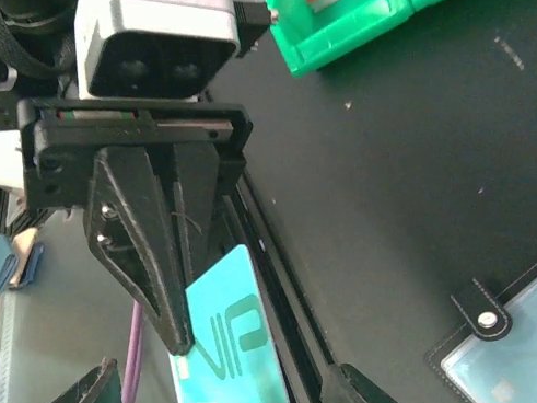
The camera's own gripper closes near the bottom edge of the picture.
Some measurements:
the teal credit card at 230,377 z distance from camera (inches) = 5
the card holder at 504,378 lateral offset from jaws (inches; count left as positive) = -6
the card holder at 504,378 forward offset from the gripper tips along the gripper's axis (inches) = 4
